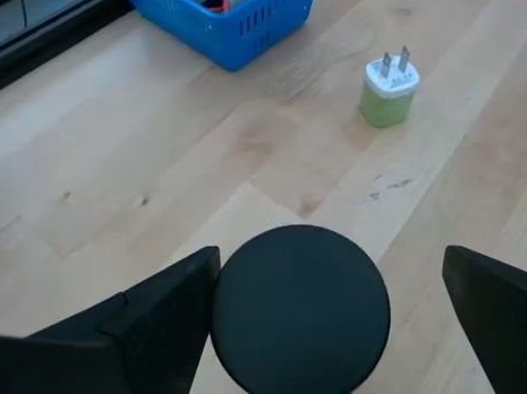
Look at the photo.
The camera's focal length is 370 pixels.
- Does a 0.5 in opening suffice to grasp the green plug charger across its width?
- no
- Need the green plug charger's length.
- about 1.8 in
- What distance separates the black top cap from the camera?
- about 3.5 in
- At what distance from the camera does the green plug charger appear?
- about 8.8 in
